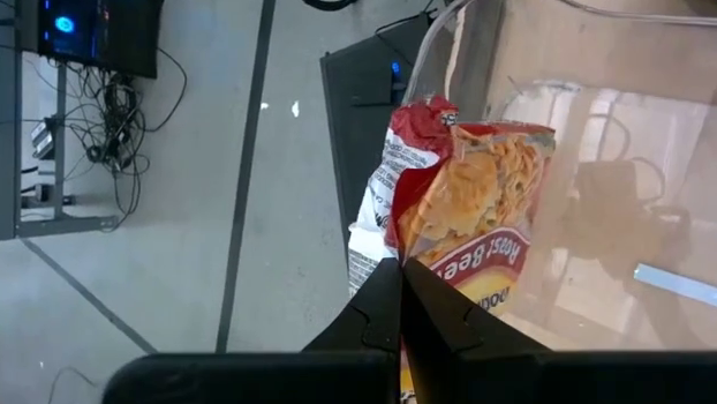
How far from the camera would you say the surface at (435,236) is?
4.3 in.

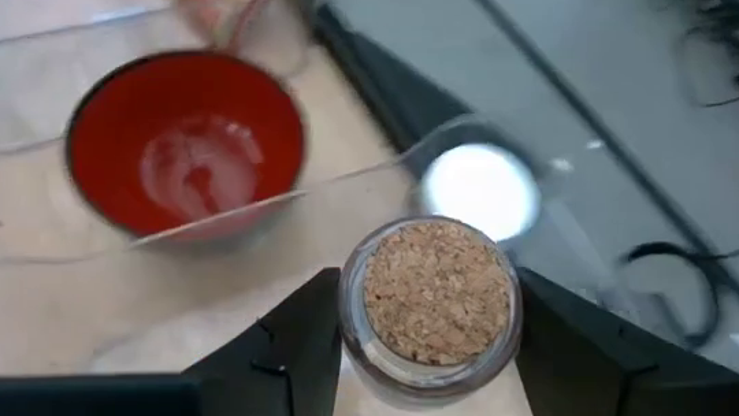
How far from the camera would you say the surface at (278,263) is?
10.5 in.

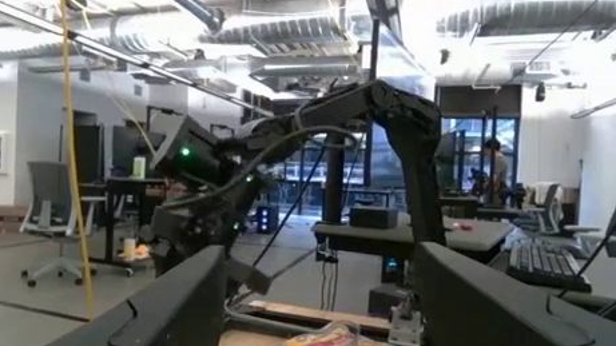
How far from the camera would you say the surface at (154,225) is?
18.1 in.

